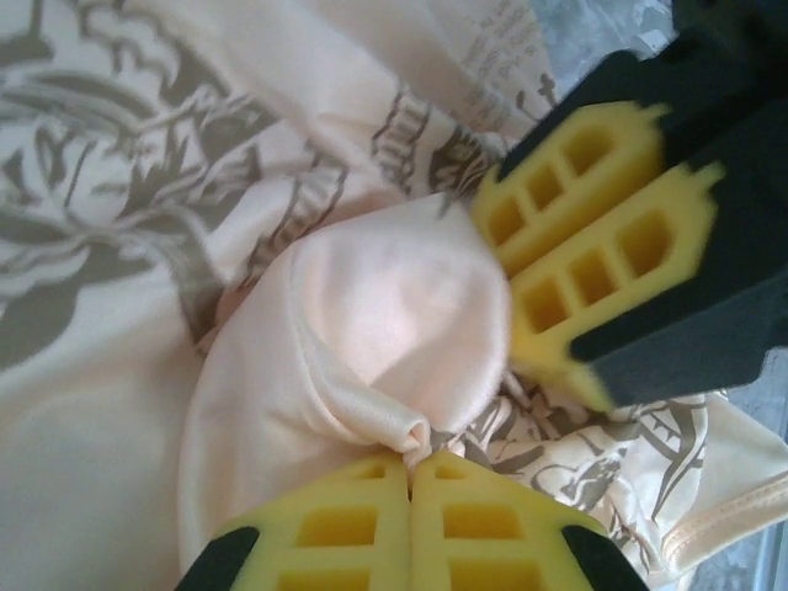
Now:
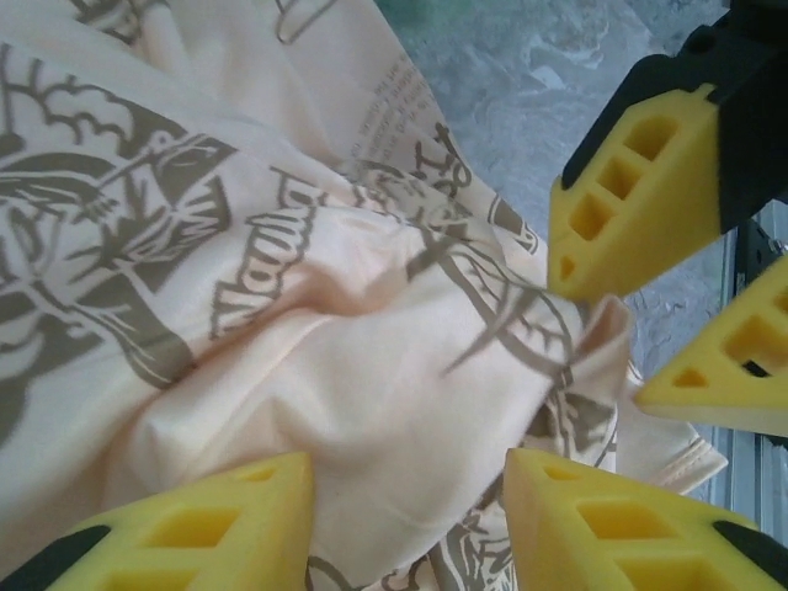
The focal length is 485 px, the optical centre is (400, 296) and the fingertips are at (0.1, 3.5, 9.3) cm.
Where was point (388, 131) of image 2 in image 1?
[490, 73]
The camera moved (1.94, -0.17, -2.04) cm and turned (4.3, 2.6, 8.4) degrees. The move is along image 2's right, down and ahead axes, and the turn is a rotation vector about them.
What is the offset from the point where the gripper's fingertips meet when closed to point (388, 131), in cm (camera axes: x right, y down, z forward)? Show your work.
Match in image 1: (490, 73)
Lens distortion: small
With the camera's turn undone = (490, 73) rotated by (-4.3, -2.6, -8.4) degrees = (435, 108)
Disparity in x = 435 - 388 = 47 px
Pixels from centre = 435 - 400 = 35 px
Depth = (focal length * move right - pixels from centre * move ahead) / disparity = (485 * 1.94 - 35 * (-2.04)) / 47 = (940.9 - (-71.4)) / 47 = 1012.3 / 47 = 21.5 cm
Right of the camera = (x - centre x) * depth / focal length = (388 - 400) * 21.5 / 485 = -0.5 cm
Down from the camera = (y - centre y) * depth / focal length = (131 - 296) * 21.5 / 485 = -7.3 cm
From the fingertips = (right, down, depth) - fingertips = (-0.5, -7.3, 21.5) - (0.1, 3.5, 9.3) = (-0.6, -10.8, 12.2) cm
Between the fingers? no
